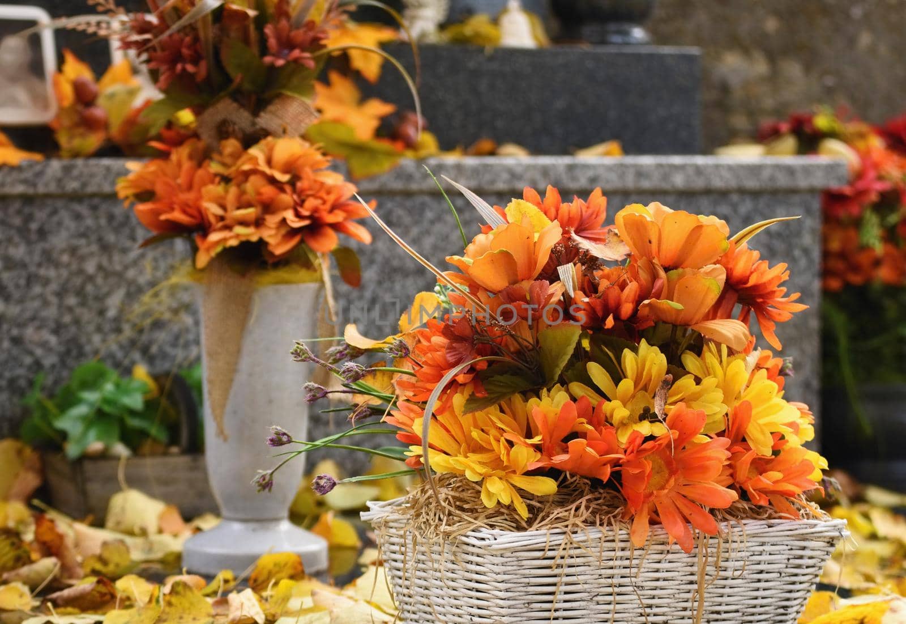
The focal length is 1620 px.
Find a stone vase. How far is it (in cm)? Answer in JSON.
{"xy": [248, 416], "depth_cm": 152.5}
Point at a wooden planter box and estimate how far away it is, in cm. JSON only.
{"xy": [137, 472], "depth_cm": 179.6}
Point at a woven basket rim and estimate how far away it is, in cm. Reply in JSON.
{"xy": [596, 533], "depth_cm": 109.9}
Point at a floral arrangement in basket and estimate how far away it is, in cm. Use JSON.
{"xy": [588, 371], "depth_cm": 112.1}
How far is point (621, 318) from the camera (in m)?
1.13
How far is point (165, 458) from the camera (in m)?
1.80
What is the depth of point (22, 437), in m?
1.87
